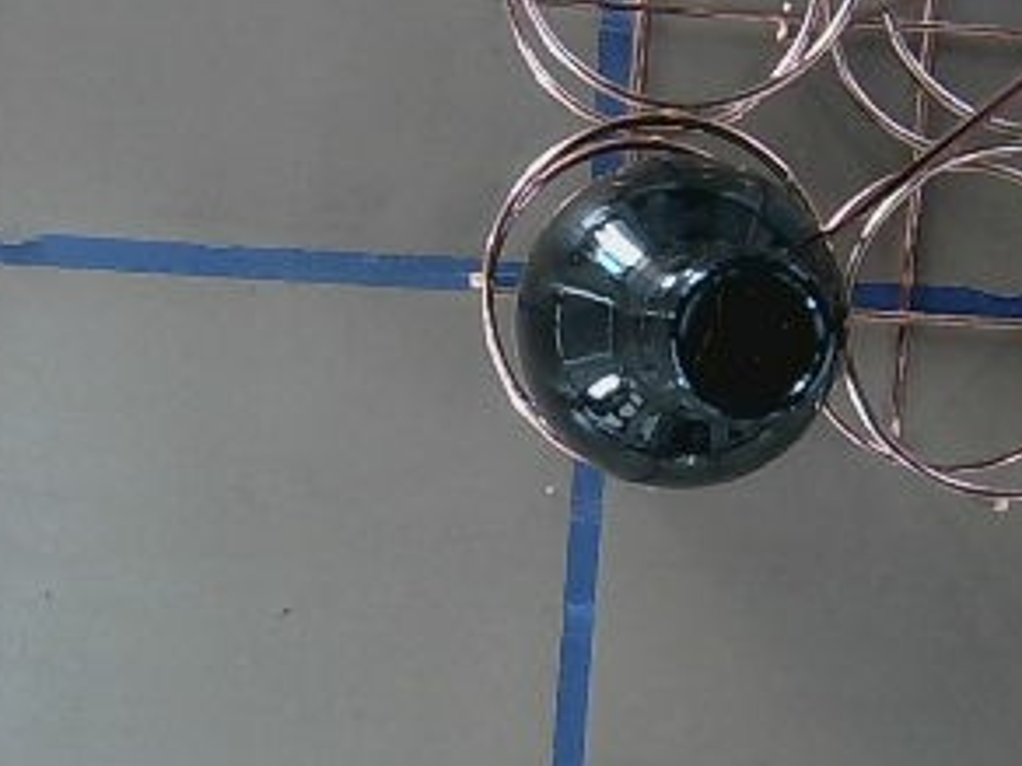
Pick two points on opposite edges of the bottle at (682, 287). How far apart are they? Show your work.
Real size ≈ 6.9 cm
Edges: (682, 159), (682, 484)
Apparent size = 484 - 159 = 325 px
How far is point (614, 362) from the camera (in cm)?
32.1
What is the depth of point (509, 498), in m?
0.510
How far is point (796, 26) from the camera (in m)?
0.496
